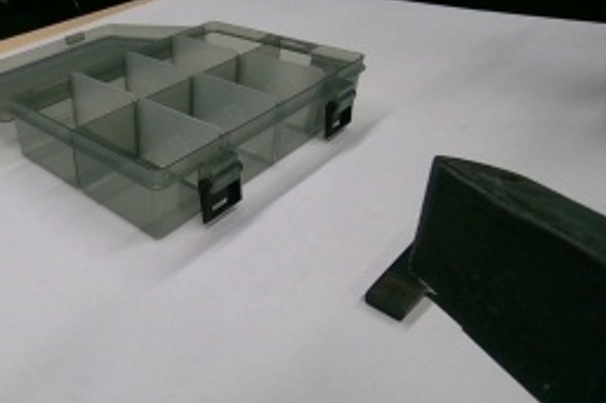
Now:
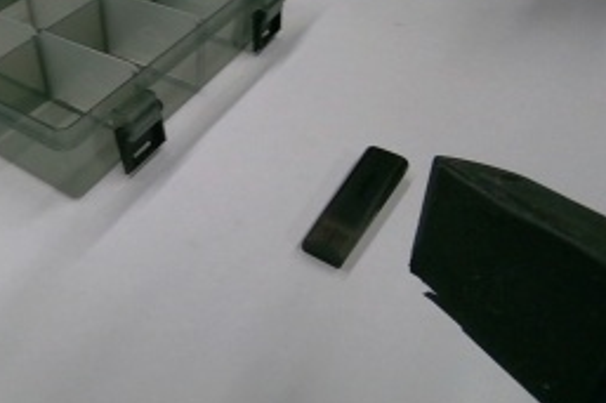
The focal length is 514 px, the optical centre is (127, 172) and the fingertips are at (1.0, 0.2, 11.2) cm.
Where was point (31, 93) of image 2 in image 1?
[124, 150]
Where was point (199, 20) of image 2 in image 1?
[279, 100]
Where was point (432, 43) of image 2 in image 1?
[497, 146]
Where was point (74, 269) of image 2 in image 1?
[151, 296]
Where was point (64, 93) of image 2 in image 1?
[152, 154]
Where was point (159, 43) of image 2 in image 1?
[240, 120]
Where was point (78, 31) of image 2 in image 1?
[170, 104]
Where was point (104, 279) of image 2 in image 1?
[178, 306]
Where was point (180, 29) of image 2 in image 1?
[261, 107]
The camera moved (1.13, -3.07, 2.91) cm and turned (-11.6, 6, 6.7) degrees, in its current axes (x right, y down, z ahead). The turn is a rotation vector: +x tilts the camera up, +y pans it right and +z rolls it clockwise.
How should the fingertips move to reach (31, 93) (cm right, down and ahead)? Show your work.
In image 1: (124, 150)
Lens distortion: small
Corrected for the turn = (124, 150) rotated by (11.6, -6, -6.7) degrees = (60, 47)
Disparity in y = 47 - 93 = -46 px
Pixels from centre = 47 - 172 = -125 px
Depth = (focal length * move down - pixels from centre * move ahead) / disparity = (514 * (-3.07) - (-125) * 2.91) / (-46) = (-1577.98 - (-363.75)) / (-46) = -1214.23 / (-46) = 26.4 cm
Right of the camera = (x - centre x) * depth / focal length = (31 - 127) * 26.4 / 514 = -4.9 cm
Down from the camera = (y - centre y) * depth / focal length = (93 - 172) * 26.4 / 514 = -4.1 cm
Offset = (right, down, depth) - fingertips = (-4.9, -4.1, 26.4) - (1.0, 0.2, 11.2) = (-5.9, -4.3, 15.2) cm
Between the fingers? no
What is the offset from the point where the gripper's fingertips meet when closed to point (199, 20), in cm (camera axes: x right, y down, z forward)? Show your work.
In image 1: (279, 100)
Lens distortion: small
Corrected for the turn = (279, 100) rotated by (11.6, -6, -6.7) degrees = (213, -22)
Disparity in y = -22 - 20 = -42 px
Pixels from centre = -22 - 172 = -194 px
Depth = (focal length * move down - pixels from centre * move ahead) / disparity = (514 * (-3.07) - (-194) * 2.91) / (-42) = (-1577.98 - (-564.54)) / (-42) = -1013.44 / (-42) = 24.1 cm
Right of the camera = (x - centre x) * depth / focal length = (199 - 127) * 24.1 / 514 = 3.4 cm
Down from the camera = (y - centre y) * depth / focal length = (20 - 172) * 24.1 / 514 = -7.1 cm
Offset = (right, down, depth) - fingertips = (3.4, -7.1, 24.1) - (1.0, 0.2, 11.2) = (2.4, -7.3, 12.9) cm
Between the fingers? no
